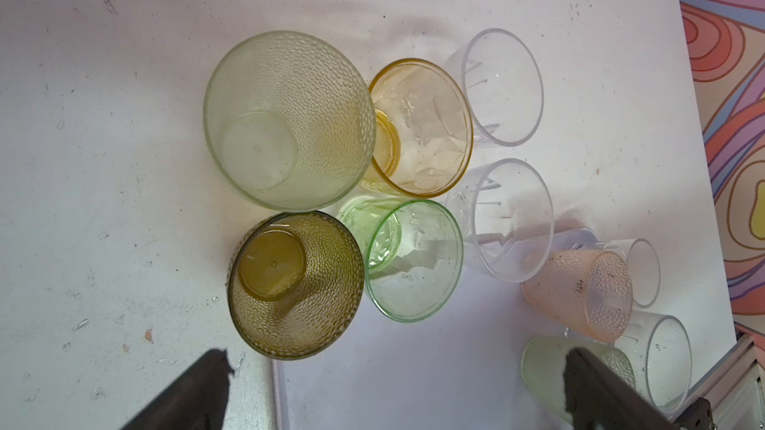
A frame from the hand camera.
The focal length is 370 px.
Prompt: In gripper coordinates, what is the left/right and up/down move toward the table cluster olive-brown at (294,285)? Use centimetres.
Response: The gripper should go 7.2 centimetres to the left and 10.4 centimetres down.

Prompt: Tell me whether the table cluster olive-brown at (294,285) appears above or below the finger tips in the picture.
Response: The table cluster olive-brown at (294,285) appears above the finger tips in the picture.

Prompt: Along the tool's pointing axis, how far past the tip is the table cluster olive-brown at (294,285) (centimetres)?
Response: About 13.7 centimetres.

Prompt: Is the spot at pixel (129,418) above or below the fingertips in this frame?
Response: In the frame, the spot at pixel (129,418) is below the fingertips.

